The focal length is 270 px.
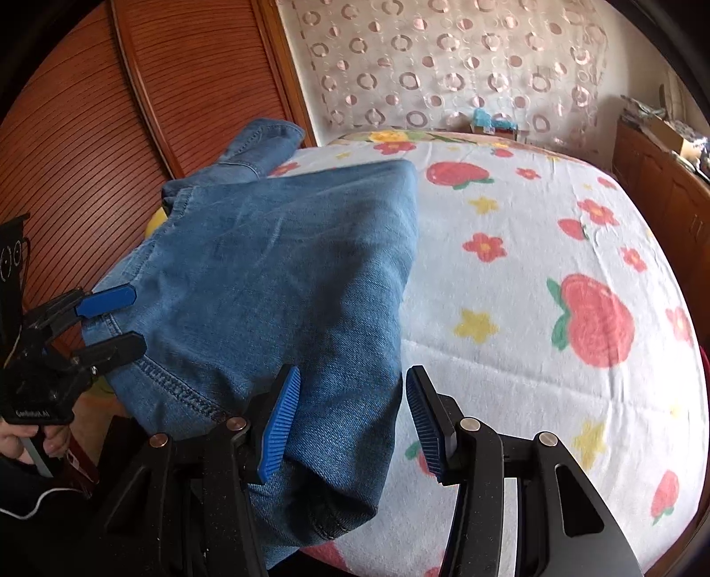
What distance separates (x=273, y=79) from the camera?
37.87 inches

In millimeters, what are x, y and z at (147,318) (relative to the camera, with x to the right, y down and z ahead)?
(-159, 12, 175)

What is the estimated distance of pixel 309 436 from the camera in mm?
93

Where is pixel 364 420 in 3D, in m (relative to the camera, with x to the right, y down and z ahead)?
(0.005, 0.045, 0.099)

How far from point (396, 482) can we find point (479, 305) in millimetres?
101

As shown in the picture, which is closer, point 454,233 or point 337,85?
point 454,233

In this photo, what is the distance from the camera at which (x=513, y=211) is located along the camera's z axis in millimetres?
189

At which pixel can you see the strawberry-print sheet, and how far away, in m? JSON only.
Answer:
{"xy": [554, 289], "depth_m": 0.136}

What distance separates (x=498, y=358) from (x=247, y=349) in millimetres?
128

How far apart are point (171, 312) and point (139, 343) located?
39mm

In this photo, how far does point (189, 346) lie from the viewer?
150 mm

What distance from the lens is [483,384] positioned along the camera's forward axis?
0.116 m

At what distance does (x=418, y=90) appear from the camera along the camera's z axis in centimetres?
148.8

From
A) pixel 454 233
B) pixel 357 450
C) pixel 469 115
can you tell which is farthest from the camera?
pixel 469 115

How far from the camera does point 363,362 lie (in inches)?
4.40

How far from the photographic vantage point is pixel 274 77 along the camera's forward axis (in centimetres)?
95.2

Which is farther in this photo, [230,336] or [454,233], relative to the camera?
[454,233]

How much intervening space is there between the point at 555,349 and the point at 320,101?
2377 mm
